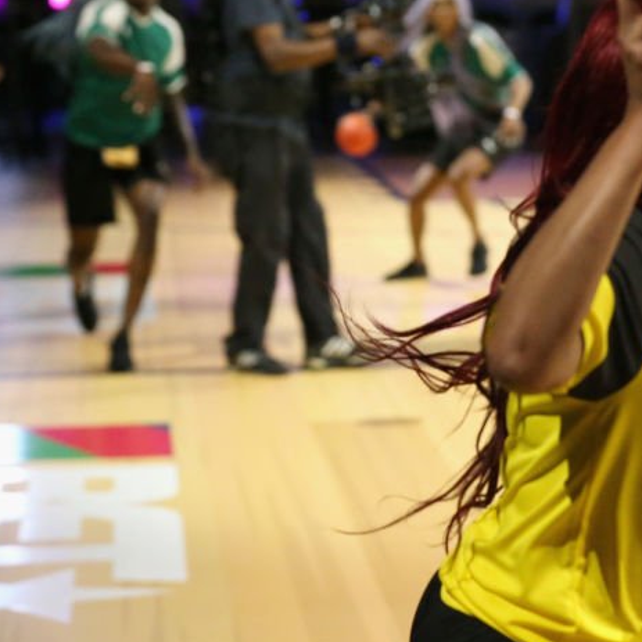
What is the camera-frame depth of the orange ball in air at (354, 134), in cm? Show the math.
Edge pixels: (356, 110), (356, 158)
Physical span parallel to the image plane ~ 26.2 cm
Span in the image = 158 - 110 = 48 px
Focal length ~ 1860 px
Depth = focal length * physical span / span in the image = 1860 * 26.2 / 48 = 1015.2 cm
